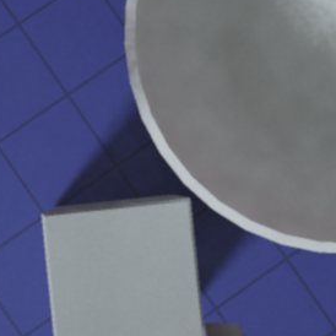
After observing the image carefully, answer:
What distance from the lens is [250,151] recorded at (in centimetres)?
23.4

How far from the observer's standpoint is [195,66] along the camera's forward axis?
0.232 meters

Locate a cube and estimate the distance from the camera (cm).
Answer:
(123, 279), 18.8 cm

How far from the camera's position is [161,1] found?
0.211 m

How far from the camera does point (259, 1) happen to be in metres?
0.238

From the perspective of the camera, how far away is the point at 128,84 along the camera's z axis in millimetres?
236
